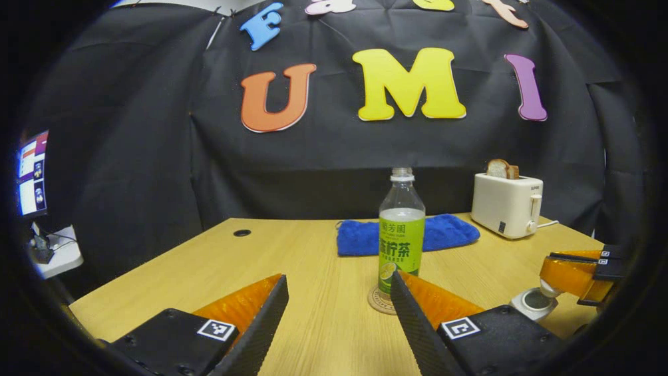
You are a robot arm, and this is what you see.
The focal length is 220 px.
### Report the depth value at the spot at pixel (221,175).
Around 0.734 metres.

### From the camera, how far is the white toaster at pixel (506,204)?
Around 0.376 metres.

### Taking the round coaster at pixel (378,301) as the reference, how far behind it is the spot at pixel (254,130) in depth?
Around 0.449 metres.

